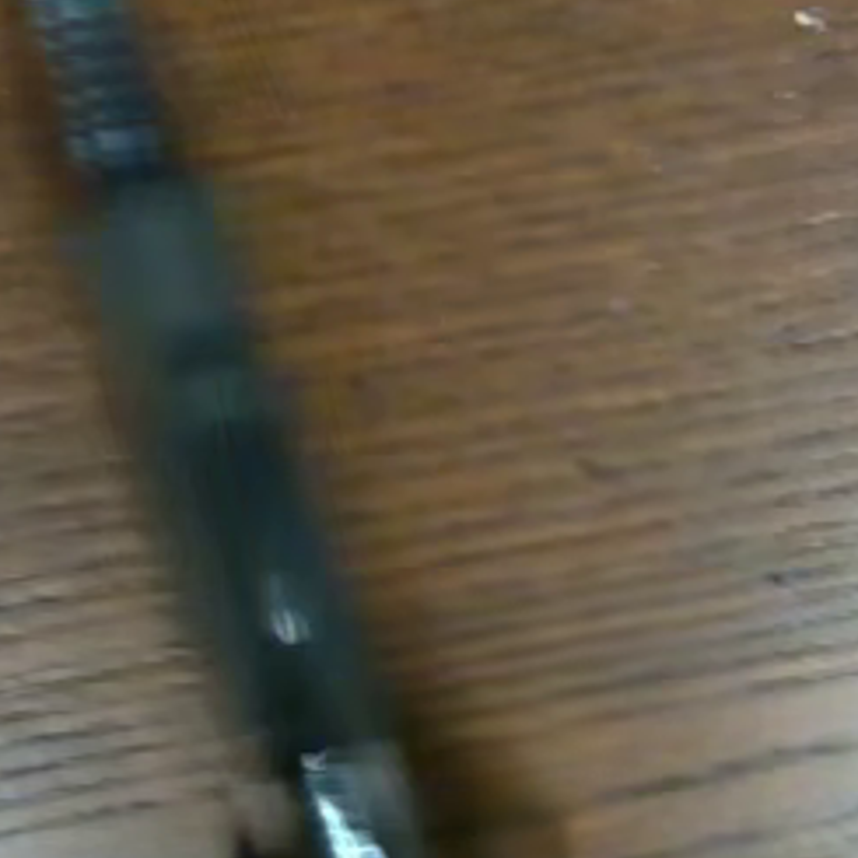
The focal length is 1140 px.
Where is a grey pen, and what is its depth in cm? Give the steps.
Pixel: (208, 418)
Edges: (175, 549), (313, 508)
Size in the image = √((313 − 175)² + (549 − 508)²) = 144 px
Real size ≈ 1.1 cm
Distance = focal length × real size ÷ size in the image = 1140 × 1.1 ÷ 144 = 8.7 cm
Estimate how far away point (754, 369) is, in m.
0.083
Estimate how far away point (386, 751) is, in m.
0.092
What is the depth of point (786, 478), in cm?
8.6
